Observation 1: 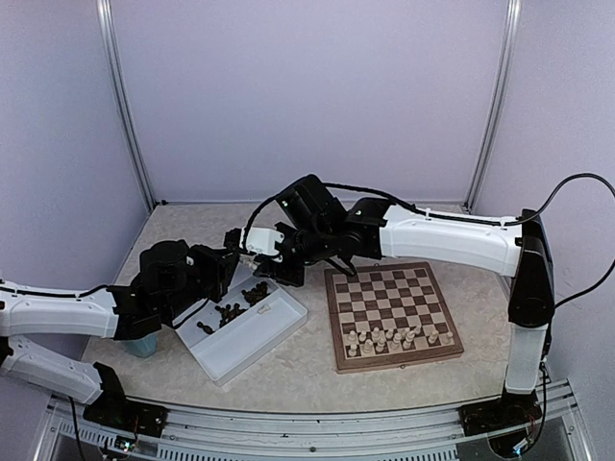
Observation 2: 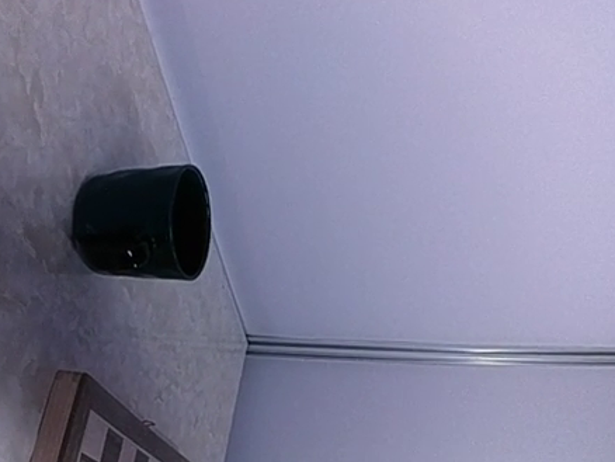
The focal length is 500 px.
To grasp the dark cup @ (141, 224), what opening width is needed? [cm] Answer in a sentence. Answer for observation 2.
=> To fit around the dark cup @ (141, 224), the fingers should spread 8.1 cm.
